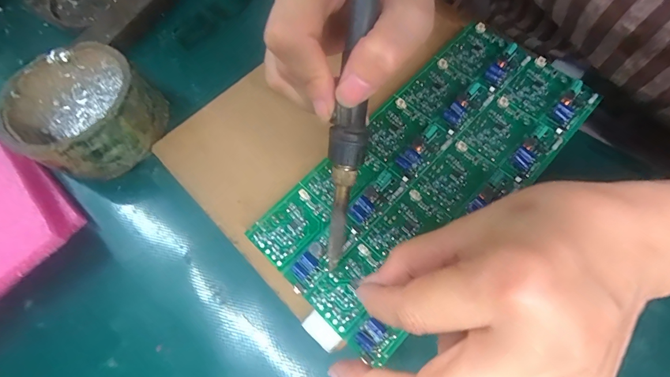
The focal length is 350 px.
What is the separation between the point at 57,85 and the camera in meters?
0.27

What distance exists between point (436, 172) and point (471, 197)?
0.087 ft

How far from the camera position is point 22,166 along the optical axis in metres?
0.24

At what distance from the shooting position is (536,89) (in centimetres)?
23.0

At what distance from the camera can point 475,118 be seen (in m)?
0.23

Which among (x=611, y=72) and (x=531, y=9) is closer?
(x=611, y=72)

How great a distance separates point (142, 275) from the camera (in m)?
0.23

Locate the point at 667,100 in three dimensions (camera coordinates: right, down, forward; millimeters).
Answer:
(186, -49, 179)

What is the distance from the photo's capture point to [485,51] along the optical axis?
24.8 cm

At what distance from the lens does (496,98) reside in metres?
0.23

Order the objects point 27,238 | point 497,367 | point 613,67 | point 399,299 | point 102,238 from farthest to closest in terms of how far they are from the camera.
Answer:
point 102,238 → point 27,238 → point 613,67 → point 399,299 → point 497,367

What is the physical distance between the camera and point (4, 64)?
0.32 m

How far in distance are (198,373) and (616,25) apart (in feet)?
0.96

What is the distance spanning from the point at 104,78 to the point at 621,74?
358 millimetres

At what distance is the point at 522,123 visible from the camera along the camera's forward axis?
0.725ft

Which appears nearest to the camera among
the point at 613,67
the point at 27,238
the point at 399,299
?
the point at 399,299

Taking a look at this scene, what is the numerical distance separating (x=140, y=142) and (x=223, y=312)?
135mm

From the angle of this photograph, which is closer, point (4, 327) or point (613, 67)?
point (613, 67)

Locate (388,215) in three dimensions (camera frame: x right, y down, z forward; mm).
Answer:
(33, 16, 210)

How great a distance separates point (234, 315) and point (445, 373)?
14.2 cm

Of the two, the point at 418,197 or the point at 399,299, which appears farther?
the point at 418,197

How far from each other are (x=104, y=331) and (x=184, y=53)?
21.6 centimetres

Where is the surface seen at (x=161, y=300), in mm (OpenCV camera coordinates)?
(-105, 68, 224)
